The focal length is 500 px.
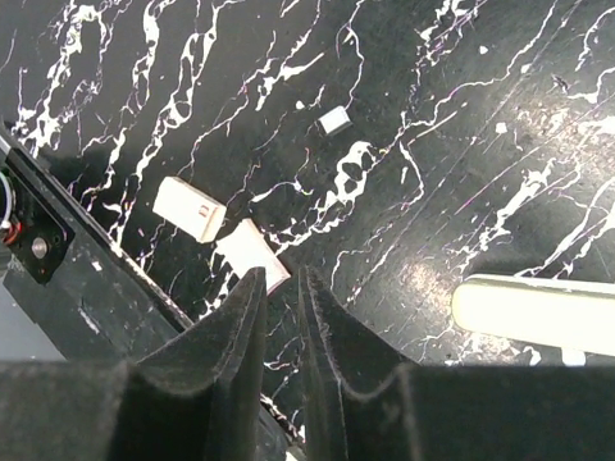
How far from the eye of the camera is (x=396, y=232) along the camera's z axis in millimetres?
336

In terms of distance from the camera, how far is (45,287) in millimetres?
493

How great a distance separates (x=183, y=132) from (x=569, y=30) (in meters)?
0.279

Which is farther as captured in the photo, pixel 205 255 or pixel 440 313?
pixel 205 255

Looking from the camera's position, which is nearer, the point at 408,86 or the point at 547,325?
the point at 547,325

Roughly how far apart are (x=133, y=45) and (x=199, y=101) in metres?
0.088

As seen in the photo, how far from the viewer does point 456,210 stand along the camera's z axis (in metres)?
0.319

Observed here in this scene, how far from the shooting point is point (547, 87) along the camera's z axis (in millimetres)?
292

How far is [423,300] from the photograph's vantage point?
0.332 meters

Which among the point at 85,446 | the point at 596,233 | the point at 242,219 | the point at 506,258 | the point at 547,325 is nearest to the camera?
the point at 85,446

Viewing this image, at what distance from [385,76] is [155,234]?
0.754 feet

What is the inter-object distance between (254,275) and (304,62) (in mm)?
254

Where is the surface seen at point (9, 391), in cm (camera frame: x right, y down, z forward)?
(-2.0, 1.1, 3.2)

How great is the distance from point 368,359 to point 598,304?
21.2 cm

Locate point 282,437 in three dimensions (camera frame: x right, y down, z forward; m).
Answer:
(-0.020, 0.158, 0.389)

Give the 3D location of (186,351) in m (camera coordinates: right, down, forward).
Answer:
(-0.021, 0.020, 0.085)

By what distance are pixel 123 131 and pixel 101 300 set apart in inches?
6.23

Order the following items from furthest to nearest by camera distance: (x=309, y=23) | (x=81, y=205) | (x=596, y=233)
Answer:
1. (x=81, y=205)
2. (x=309, y=23)
3. (x=596, y=233)

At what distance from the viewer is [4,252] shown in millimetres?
516

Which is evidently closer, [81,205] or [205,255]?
[205,255]

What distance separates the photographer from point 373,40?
1.090ft

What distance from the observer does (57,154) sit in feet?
1.544

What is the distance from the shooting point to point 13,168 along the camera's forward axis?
49.4 centimetres
